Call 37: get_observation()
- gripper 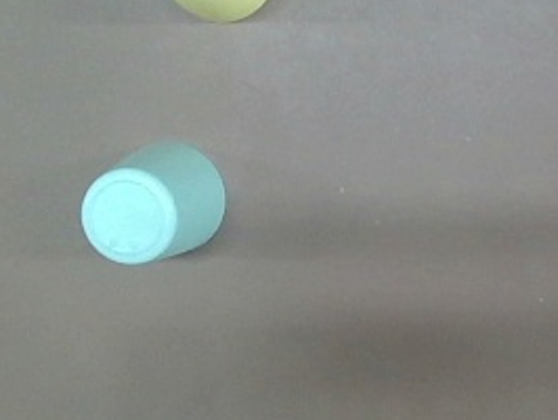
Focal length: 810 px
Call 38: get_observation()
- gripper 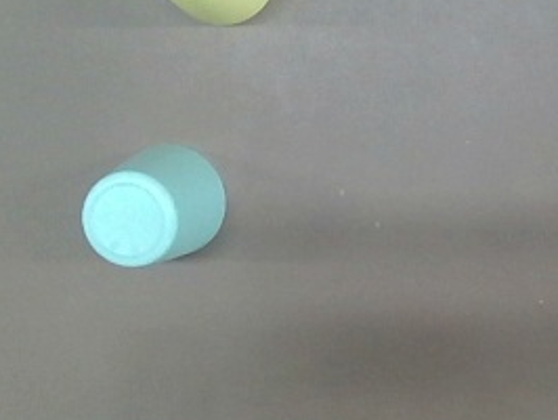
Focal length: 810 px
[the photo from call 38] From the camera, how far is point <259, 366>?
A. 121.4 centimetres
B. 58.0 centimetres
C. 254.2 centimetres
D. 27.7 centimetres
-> B
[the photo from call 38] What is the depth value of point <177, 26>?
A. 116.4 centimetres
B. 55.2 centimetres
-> B
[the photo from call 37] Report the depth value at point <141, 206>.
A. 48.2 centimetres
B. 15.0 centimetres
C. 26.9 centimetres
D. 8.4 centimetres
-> A
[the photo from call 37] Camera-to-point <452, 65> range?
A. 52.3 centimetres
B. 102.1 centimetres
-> A
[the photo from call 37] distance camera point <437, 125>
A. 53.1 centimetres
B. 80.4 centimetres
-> A
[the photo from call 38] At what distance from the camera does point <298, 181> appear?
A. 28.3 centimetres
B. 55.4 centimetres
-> B
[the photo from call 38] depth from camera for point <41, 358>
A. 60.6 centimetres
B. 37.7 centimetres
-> A
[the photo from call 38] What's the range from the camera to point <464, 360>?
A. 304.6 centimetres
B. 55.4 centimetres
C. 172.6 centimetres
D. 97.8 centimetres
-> B
